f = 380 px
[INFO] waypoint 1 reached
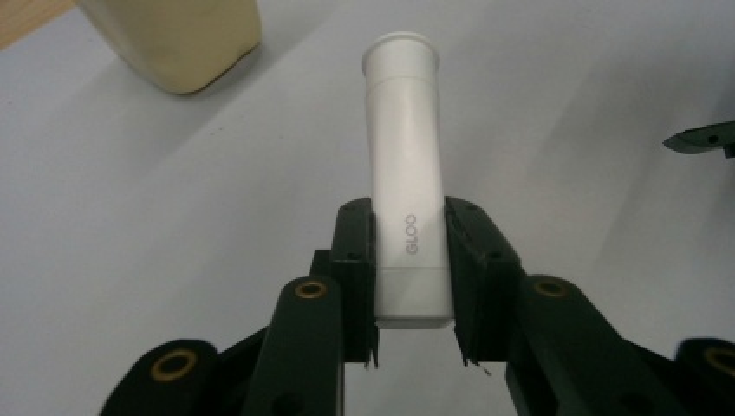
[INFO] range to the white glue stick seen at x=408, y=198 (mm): 86
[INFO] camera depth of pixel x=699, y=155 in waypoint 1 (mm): 226
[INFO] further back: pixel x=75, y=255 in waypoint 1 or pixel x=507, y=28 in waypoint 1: pixel x=507, y=28 in waypoint 1
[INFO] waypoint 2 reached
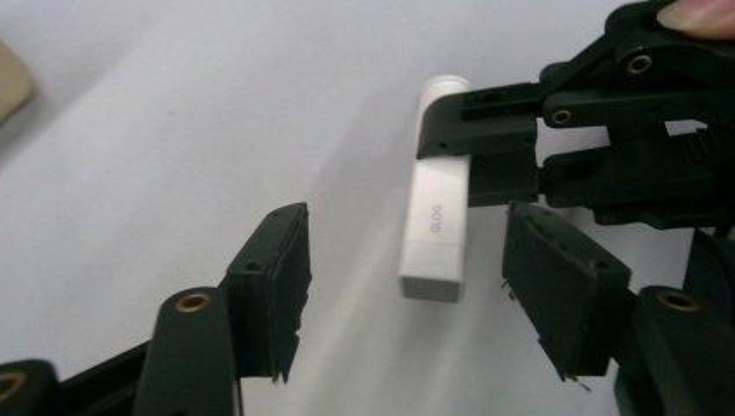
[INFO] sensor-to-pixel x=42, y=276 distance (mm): 179
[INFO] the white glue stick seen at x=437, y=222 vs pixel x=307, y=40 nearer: white glue stick seen at x=437, y=222
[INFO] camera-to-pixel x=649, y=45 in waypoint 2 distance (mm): 88
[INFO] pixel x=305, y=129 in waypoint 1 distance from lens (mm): 235
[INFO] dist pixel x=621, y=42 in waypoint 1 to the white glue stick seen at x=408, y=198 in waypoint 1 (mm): 277
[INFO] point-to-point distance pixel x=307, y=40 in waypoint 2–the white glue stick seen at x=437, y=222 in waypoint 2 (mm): 178
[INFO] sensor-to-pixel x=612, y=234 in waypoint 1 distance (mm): 204
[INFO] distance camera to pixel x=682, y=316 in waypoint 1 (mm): 186
